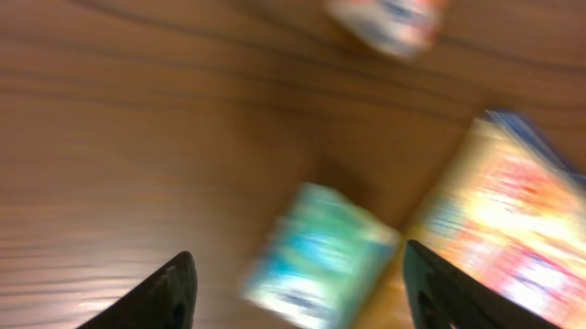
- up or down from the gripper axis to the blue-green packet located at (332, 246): Down.
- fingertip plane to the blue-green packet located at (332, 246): 6 cm.
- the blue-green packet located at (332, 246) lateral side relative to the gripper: Right.
